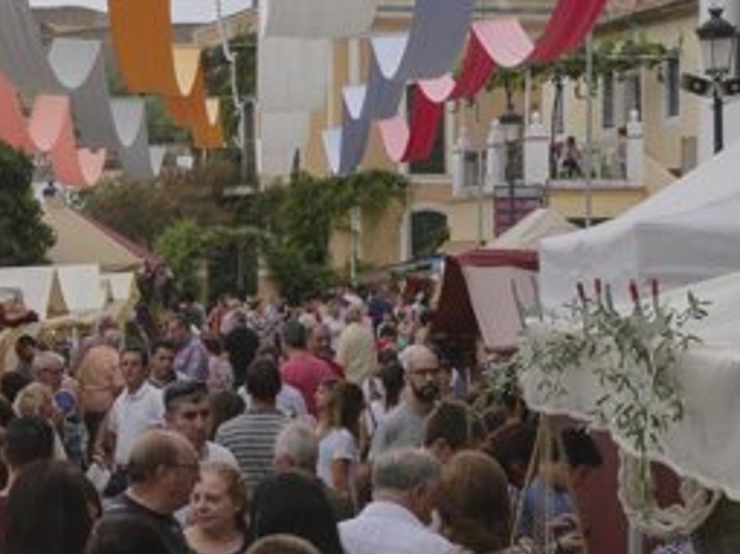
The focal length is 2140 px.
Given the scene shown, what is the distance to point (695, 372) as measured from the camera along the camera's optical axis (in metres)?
5.01

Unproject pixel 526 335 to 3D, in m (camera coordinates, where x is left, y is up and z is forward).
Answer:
(-0.53, -0.20, 7.32)

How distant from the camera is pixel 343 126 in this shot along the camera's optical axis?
27.9m

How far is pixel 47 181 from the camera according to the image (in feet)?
202

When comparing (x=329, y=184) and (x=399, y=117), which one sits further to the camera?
(x=329, y=184)

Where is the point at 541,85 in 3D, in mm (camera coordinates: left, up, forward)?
(-3833, 4296, 48615)

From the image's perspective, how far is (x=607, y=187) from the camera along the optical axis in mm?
45923

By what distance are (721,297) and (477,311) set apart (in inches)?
353

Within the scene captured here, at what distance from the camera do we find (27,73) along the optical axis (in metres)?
16.4

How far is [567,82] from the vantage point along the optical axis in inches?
2008

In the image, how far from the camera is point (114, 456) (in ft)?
43.7

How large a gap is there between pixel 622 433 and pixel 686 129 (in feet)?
128

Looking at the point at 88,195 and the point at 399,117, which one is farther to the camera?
the point at 88,195

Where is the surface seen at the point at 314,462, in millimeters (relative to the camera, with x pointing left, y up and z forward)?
(230, -775, 8907)

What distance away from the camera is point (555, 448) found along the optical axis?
8.27 metres

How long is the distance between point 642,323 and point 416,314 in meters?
21.3

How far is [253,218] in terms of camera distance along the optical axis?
206 feet

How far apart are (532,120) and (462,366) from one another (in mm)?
31495

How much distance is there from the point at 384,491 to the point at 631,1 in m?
49.0

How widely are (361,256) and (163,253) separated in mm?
6618
